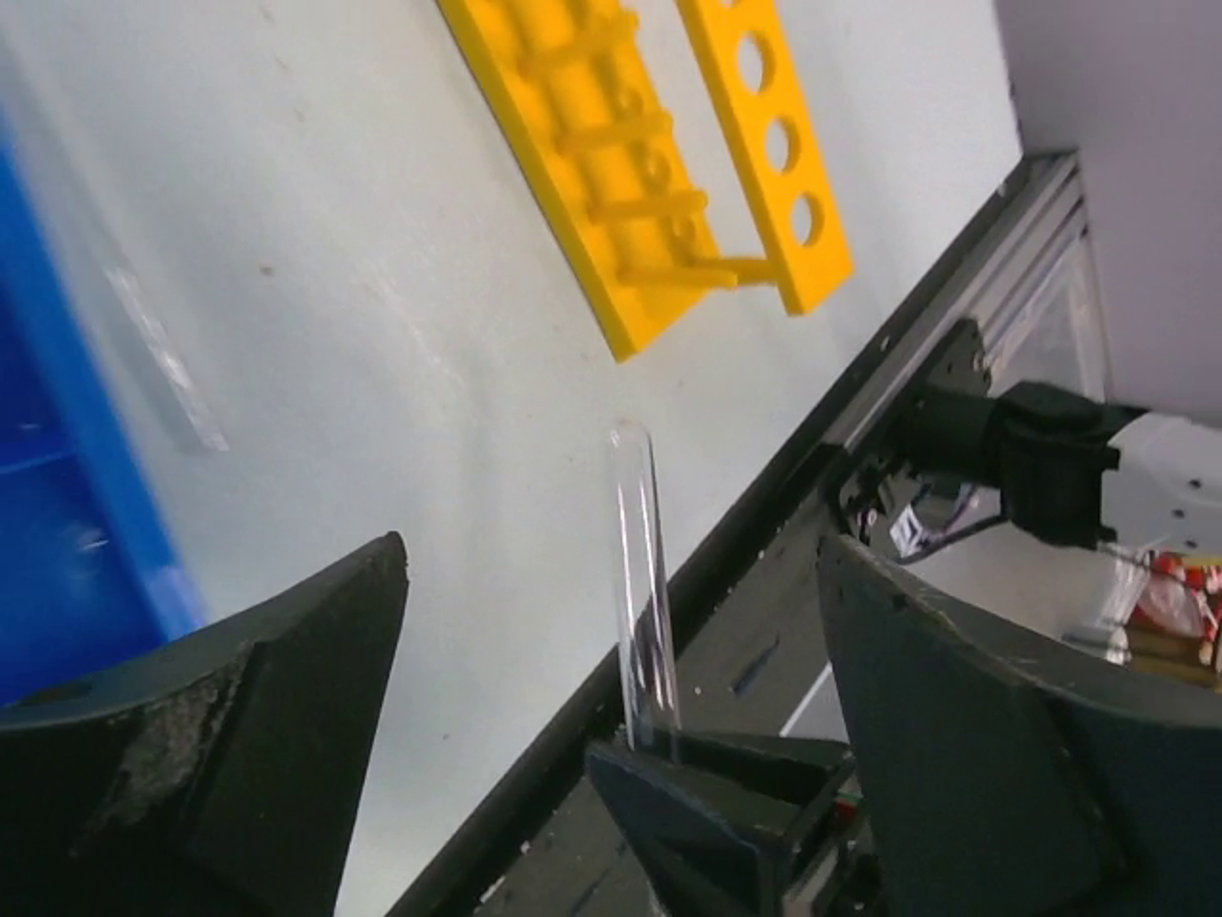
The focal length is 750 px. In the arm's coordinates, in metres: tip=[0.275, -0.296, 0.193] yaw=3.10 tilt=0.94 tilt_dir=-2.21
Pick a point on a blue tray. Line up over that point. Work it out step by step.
Blue tray: at (96, 587)
Going straight down, the gripper lands at: (333, 457)
Offset right in the picture ≈ -0.081 m
Offset up in the picture ≈ -0.035 m
Picture right, in the arm's axes = (cos(yaw), sin(yaw)) = (cos(3.10), sin(3.10)) = (-0.999, 0.042)
Picture up, in the arm's axes = (-sin(yaw), cos(yaw)) = (-0.042, -0.999)
Move = offset right × picture right + offset up × picture up = -0.081 × (-0.999, 0.042) + (-0.035) × (-0.042, -0.999) = (0.082, 0.032) m
Goal = tip + move = (0.275, -0.296) + (0.082, 0.032) = (0.357, -0.264) m
Distance to move = √(0.082² + 0.032²) = 0.088 m
Lined up before the move (within 0.02 m)? 0.088 ≥ 0.02, so no
